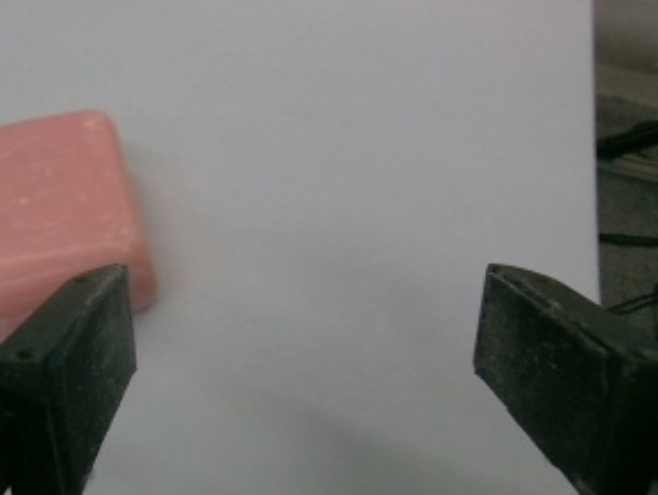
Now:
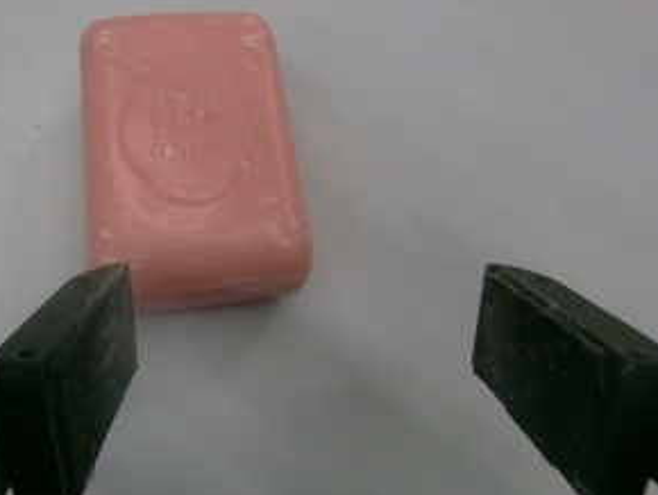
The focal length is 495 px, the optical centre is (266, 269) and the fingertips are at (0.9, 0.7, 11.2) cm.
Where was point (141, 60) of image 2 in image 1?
[4, 149]
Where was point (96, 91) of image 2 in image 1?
out of view
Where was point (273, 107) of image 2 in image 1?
[108, 160]
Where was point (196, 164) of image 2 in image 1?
[45, 205]
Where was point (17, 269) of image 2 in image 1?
out of view
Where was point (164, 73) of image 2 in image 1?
[22, 154]
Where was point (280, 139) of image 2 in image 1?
[114, 179]
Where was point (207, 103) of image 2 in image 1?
[55, 166]
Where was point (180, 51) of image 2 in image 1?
[35, 139]
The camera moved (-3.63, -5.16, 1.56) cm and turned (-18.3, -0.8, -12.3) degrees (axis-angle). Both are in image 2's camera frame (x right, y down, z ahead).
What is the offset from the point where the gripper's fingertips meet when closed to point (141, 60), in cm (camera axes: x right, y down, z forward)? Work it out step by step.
Same point in image 1: (4, 149)
Lens distortion: small
Without the rotation = (4, 149) rotated by (18.3, 0.8, 12.3) degrees = (25, -102)
Disparity in y = -102 − 60 = -162 px
Pixels from centre = -102 − 269 = -371 px
Depth = (focal length × move down − pixels from centre × move ahead) ÷ disparity = (495 × (-5.16) − (-371) × 1.56) ÷ (-162) = (-2554.2 − (-578.76)) ÷ (-162) = -1975.44 ÷ (-162) = 12.2 cm
Right of the camera = (x − centre x) × depth ÷ focal length = (141 − 266) × 12.2 ÷ 495 = -3.1 cm
Down from the camera = (y − centre y) × depth ÷ focal length = (60 − 269) × 12.2 ÷ 495 = -5.2 cm
Offset = (right, down, depth) − fingertips = (-3.1, -5.2, 12.2) − (0.9, 0.7, 11.2) = (-4.0, -5.9, 1.0) cm
Would the fingertips close on that exact spot? no
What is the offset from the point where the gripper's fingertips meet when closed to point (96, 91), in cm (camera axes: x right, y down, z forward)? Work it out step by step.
Same point in image 1: out of view, so can't triangulate
Estimated depth ≈ 11.9 cm
Right of the camera = (x − centre x) × depth ÷ focal length = (96 − 266) × 11.9 ÷ 495 = -4.1 cm
Down from the camera = (y − centre y) × depth ÷ focal length = (91 − 269) × 11.9 ÷ 495 = -4.3 cm
Offset = (right, down, depth) − fingertips = (-4.1, -4.3, 11.9) − (0.9, 0.7, 11.2) = (-5.0, -5.0, 0.7) cm
Would the fingertips close on that exact spot? no
